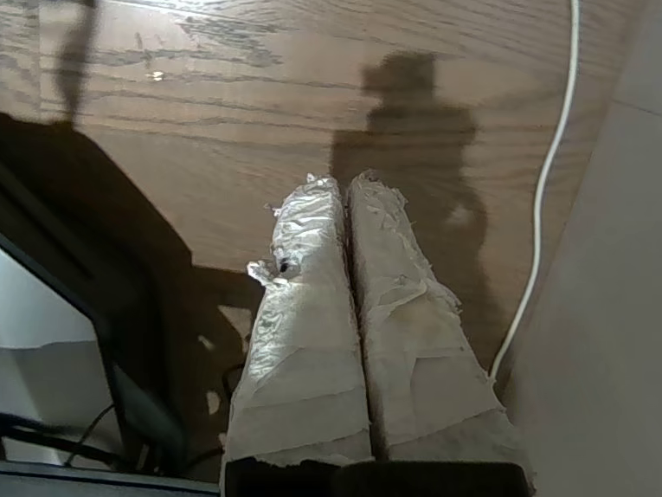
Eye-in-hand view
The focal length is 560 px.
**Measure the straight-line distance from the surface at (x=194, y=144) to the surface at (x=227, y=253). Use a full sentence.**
The direct distance between the surface at (x=194, y=144) and the surface at (x=227, y=253) works out to 13.3 centimetres.

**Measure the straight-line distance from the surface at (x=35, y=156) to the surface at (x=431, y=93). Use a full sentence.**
The direct distance between the surface at (x=35, y=156) and the surface at (x=431, y=93) works out to 42.5 centimetres.

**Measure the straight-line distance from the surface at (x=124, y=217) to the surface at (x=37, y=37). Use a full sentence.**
The direct distance between the surface at (x=124, y=217) and the surface at (x=37, y=37) works out to 20.3 centimetres.

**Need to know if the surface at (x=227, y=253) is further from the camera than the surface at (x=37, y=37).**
Yep.

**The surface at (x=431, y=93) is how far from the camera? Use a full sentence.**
From the viewpoint of this photo, the surface at (x=431, y=93) is 58.3 centimetres away.

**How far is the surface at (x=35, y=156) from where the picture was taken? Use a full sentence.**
The depth of the surface at (x=35, y=156) is 57.5 centimetres.

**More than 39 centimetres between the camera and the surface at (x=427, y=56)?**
Yep.

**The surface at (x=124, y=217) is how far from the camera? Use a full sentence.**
As far as I can tell, the surface at (x=124, y=217) is 61.3 centimetres from the camera.

